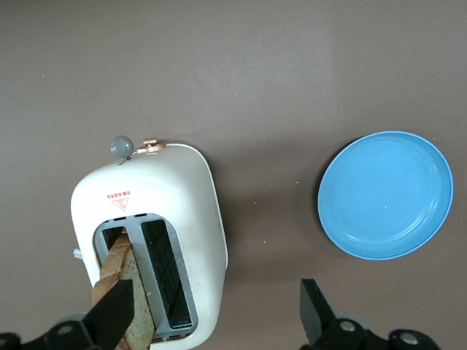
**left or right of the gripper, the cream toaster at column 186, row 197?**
left

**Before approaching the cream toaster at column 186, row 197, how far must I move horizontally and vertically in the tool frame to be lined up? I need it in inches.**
1.5 inches left; 1.3 inches up

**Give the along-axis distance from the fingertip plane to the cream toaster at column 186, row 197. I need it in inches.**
4.8 inches

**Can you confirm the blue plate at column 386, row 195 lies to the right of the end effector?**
yes

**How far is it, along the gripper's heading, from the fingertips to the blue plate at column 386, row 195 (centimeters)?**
27.0 centimeters

